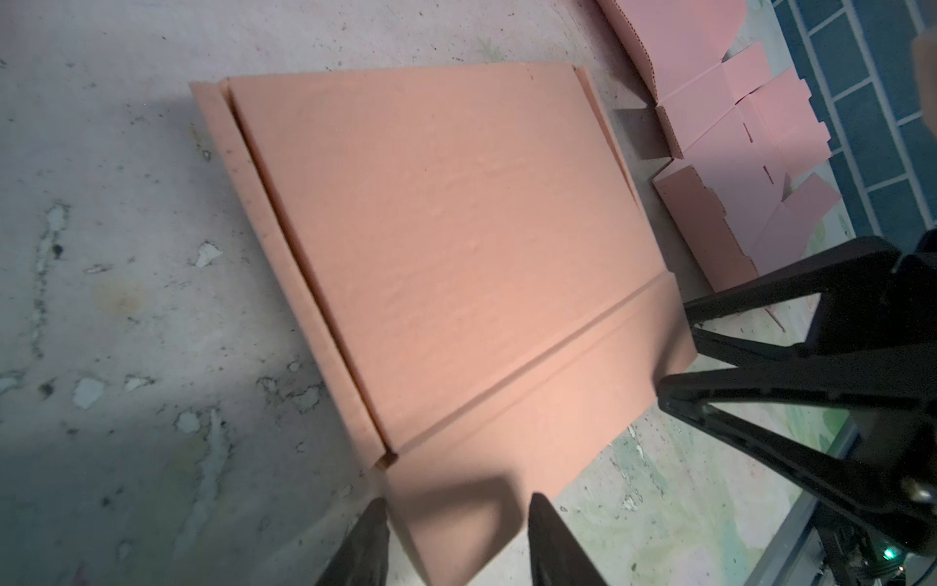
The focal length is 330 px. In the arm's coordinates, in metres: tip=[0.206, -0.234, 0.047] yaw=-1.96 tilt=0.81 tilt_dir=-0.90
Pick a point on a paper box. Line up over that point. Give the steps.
Paper box: pixel (437, 192)
Where the gripper would land: (453, 511)
Error right in the image ≈ -0.008 m
Error up in the image ≈ 0.090 m
Image right, in the arm's axes = (cos(yaw), sin(yaw)) = (cos(-1.96), sin(-1.96)) = (-0.379, -0.925)
Image up, in the arm's axes = (-sin(yaw), cos(yaw)) = (0.925, -0.379)
Move = error right · image right + error up · image up = -0.008 · (-0.379, -0.925) + 0.090 · (0.925, -0.379) = (0.086, -0.027) m
Target = tip + move = (0.206, -0.234) + (0.086, -0.027) = (0.292, -0.261) m
Length of the move = √(0.086² + (-0.027)²) = 0.090 m
Lined up to begin with (within 0.02 m)? 0.090 ≥ 0.02, so no
